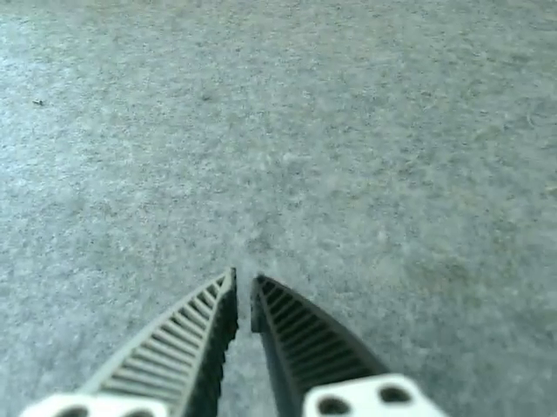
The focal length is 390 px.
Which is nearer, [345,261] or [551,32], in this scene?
[345,261]

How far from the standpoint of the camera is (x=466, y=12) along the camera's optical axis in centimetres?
27.8

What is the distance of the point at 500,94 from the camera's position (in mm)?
235

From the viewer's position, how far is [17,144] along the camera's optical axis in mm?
248

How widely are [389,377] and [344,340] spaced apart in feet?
0.059

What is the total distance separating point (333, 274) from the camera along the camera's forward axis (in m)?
0.185

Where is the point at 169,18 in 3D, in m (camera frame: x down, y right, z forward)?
(-0.150, -0.084, 0.306)

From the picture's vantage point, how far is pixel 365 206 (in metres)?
0.203

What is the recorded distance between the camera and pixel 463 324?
0.168m

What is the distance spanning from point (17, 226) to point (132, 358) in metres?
0.170

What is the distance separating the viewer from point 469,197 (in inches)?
7.87

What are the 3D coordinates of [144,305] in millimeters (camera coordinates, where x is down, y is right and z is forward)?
(44, -63, 185)

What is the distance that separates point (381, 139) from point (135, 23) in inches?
8.51

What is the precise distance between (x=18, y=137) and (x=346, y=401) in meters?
0.266

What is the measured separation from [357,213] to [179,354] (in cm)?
13.2

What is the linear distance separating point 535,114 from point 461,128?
0.044m

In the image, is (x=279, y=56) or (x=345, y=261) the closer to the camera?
(x=345, y=261)

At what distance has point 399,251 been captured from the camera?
0.188 m

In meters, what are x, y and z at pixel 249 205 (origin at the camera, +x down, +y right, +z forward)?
(-0.003, -0.015, 0.209)

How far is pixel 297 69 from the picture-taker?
26.2 centimetres
